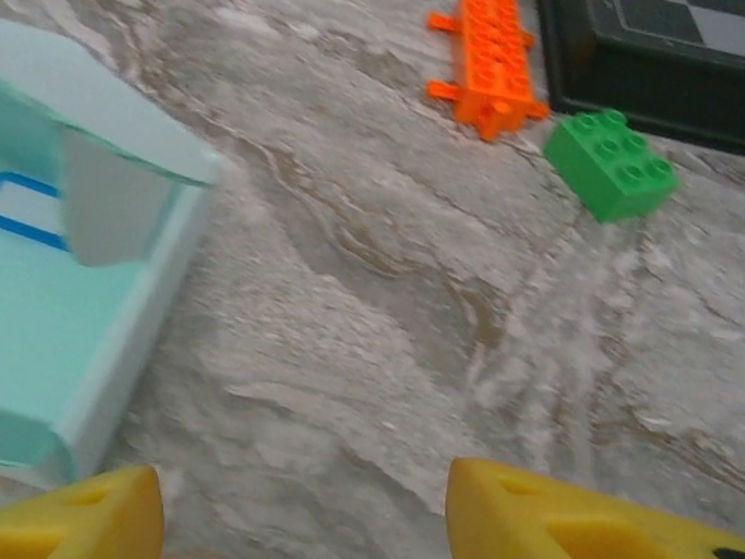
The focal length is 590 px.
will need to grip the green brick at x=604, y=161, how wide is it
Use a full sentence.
The green brick at x=604, y=161 measures 38 millimetres across.
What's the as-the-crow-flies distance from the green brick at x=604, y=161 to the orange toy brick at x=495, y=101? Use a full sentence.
The real-world distance between the green brick at x=604, y=161 and the orange toy brick at x=495, y=101 is approximately 55 millimetres.
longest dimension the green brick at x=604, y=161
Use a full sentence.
From one end to the other, the green brick at x=604, y=161 is roughly 54 millimetres.
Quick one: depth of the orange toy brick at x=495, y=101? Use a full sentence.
The camera is separated from the orange toy brick at x=495, y=101 by 269 millimetres.
